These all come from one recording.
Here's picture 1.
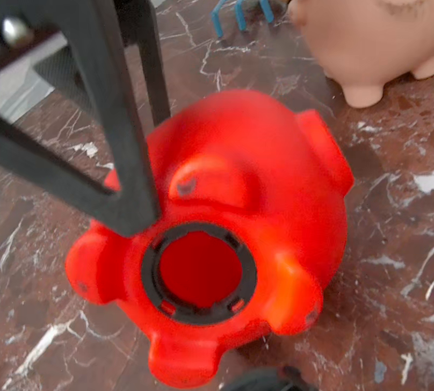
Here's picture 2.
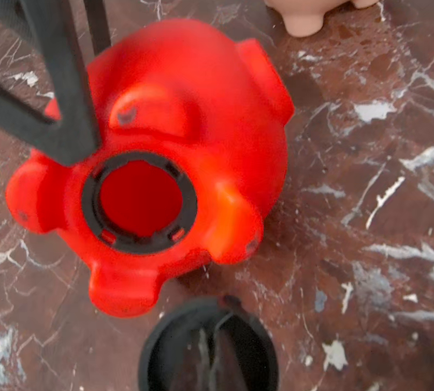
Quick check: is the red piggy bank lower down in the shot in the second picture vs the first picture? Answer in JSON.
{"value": "no"}
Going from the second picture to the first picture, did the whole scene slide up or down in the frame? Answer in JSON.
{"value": "down"}
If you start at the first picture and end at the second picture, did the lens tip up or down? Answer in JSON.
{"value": "down"}
